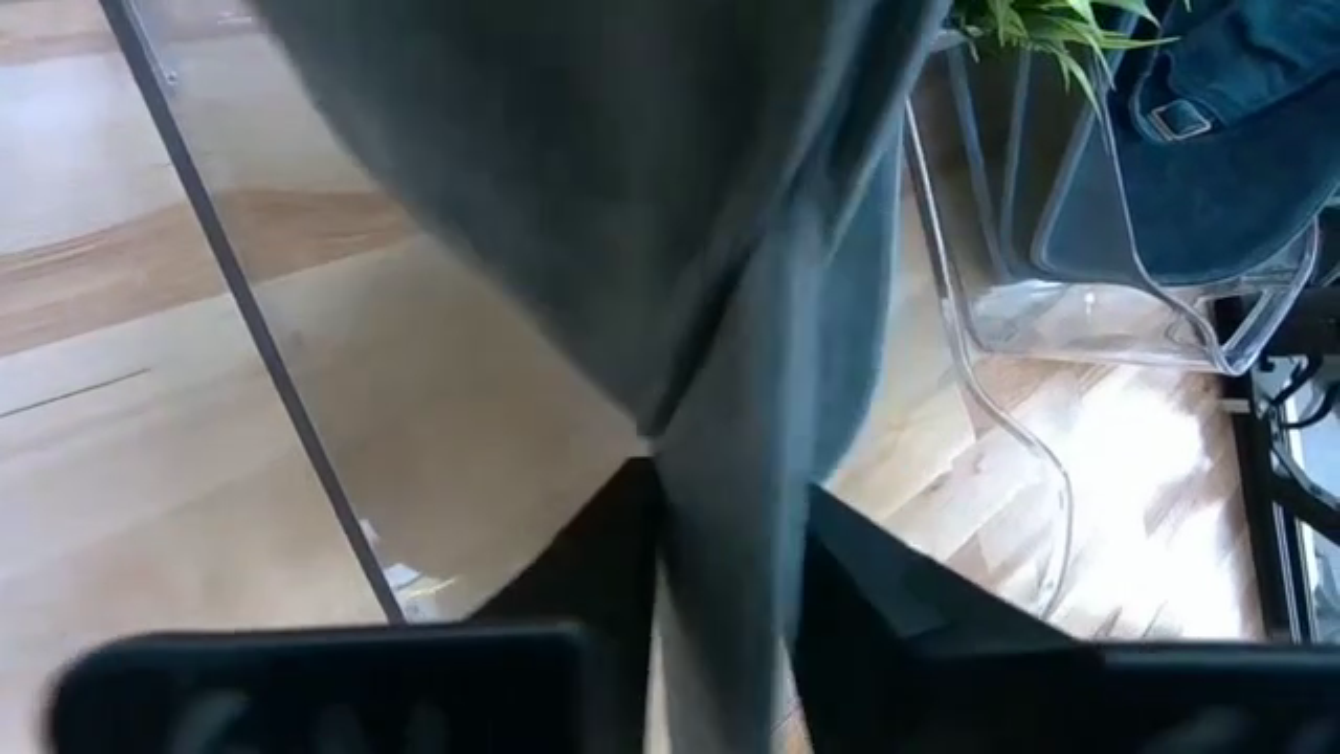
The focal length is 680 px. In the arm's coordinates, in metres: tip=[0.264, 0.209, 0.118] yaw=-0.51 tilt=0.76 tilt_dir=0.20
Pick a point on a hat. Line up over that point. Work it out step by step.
Hat: at (723, 419)
Going straight down, the gripper lands at: (479, 484)
Offset right in the picture ~ -0.017 m, after correcting for the viewing angle (in raw pixels, the point is right of the landing spot)
Offset up in the picture ~ 0.012 m
Picture right, in the arm's axes = (cos(yaw), sin(yaw)) = (cos(-0.51), sin(-0.51)) = (0.873, -0.488)
Picture up, in the arm's axes = (-sin(yaw), cos(yaw)) = (0.488, 0.873)
Move = offset right * picture right + offset up * picture up = -0.017 * (0.873, -0.488) + 0.012 * (0.488, 0.873) = (-0.009, 0.019) m
Target = tip + move = (0.264, 0.209) + (-0.009, 0.019) = (0.255, 0.228) m
Distance to move = sqrt((-0.009)**2 + 0.019**2) = 0.021 m
Lined up to begin with (within 0.02 m)? 0.021 >= 0.02, so no
